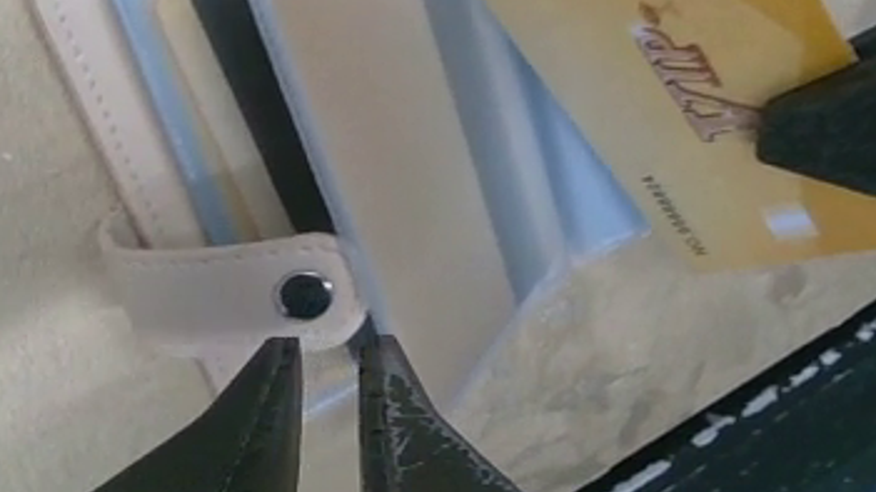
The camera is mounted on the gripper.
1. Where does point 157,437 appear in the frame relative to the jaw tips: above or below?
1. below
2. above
1.
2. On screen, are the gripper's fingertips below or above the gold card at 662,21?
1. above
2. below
2.
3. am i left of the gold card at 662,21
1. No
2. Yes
2.
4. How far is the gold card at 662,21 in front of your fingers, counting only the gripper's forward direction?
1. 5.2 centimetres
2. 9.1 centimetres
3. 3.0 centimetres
1.
